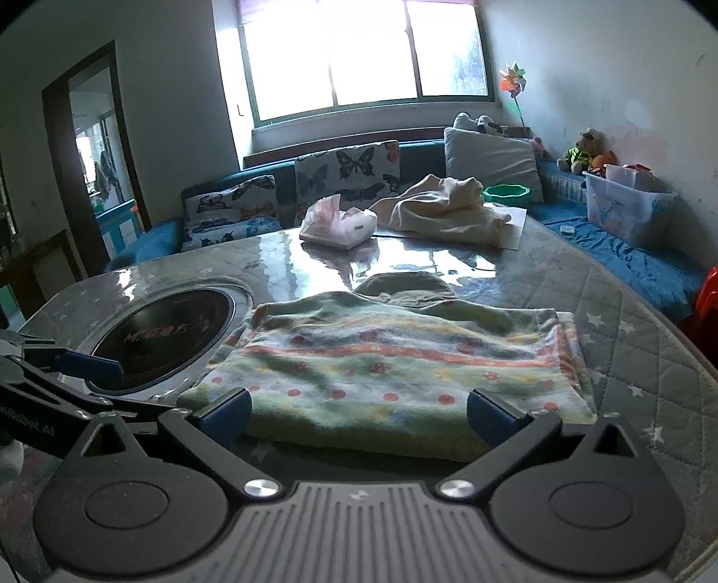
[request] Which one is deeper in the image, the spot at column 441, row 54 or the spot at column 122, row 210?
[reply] the spot at column 122, row 210
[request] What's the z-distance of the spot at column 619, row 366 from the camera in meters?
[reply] 0.21 meters
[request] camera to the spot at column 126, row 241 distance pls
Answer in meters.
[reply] 2.94 meters
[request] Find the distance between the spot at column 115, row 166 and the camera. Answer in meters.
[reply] 3.14 meters
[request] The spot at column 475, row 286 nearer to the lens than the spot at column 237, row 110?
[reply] yes
